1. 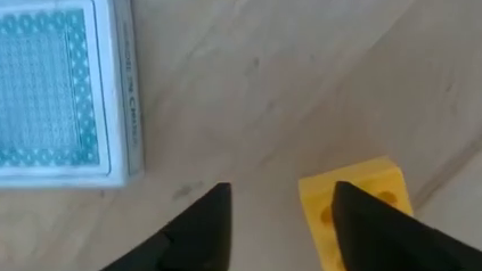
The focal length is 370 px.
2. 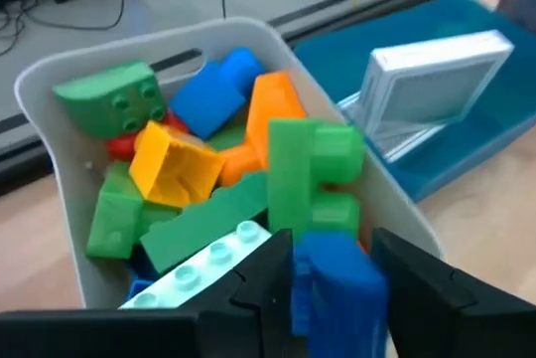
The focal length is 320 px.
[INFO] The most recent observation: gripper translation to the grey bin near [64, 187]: left 4.9 in, up 0.0 in, forward 1.8 in
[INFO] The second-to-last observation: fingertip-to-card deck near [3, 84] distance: 4.0 in
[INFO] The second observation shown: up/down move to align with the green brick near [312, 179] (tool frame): up 0.3 in
